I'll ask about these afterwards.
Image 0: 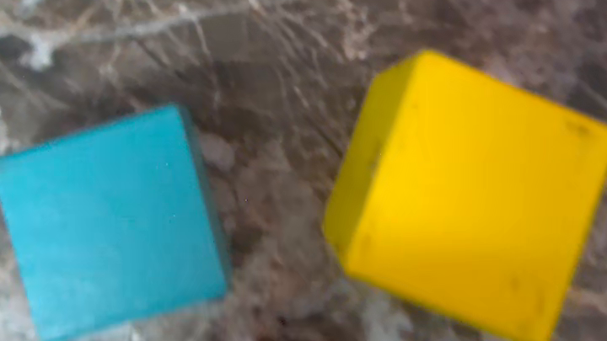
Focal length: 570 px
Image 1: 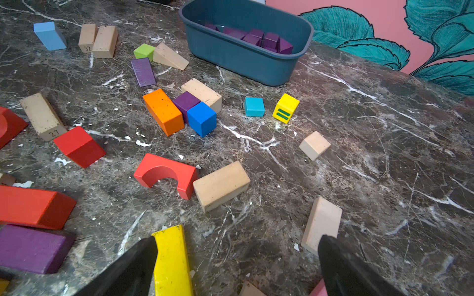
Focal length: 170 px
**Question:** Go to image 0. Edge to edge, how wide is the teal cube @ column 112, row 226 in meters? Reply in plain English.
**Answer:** That'd be about 0.031 m.

